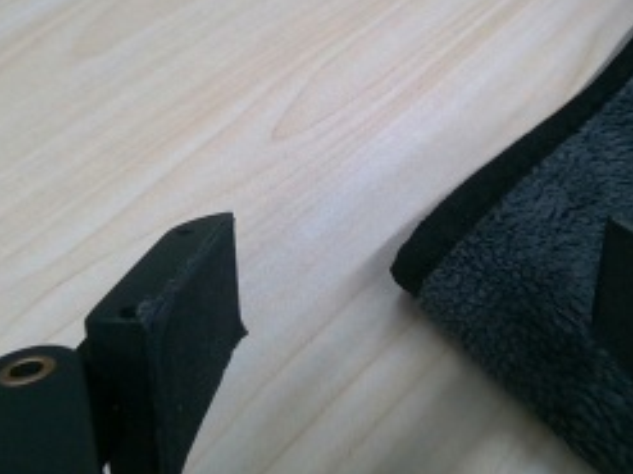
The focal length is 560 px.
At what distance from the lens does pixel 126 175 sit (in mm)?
162

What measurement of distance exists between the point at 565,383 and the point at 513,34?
121mm

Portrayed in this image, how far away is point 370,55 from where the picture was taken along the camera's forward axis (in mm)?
182

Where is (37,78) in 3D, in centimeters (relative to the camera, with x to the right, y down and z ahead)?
(-8.7, -5.0, 18.1)

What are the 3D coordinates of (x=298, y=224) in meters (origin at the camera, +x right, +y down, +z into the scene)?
(-0.004, -0.004, 0.152)

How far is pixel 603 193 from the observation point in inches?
5.53

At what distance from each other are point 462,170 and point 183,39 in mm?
103

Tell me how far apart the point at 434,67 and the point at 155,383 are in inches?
5.62

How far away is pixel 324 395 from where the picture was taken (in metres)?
0.131

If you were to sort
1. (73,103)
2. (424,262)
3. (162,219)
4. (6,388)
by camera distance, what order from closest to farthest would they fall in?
(6,388), (424,262), (162,219), (73,103)

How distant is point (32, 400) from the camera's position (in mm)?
64

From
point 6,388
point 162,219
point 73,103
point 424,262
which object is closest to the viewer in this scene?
point 6,388

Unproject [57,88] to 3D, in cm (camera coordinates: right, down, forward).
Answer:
(-8.0, -4.6, 17.9)

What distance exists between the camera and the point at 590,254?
0.400ft

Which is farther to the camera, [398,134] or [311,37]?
[311,37]

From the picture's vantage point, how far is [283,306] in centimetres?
14.2

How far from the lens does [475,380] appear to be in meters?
0.131

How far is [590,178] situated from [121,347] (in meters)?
0.128

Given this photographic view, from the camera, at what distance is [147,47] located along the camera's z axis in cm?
18.6

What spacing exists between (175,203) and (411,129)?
0.072 metres

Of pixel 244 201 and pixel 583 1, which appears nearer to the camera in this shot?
pixel 244 201

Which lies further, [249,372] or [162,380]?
[249,372]
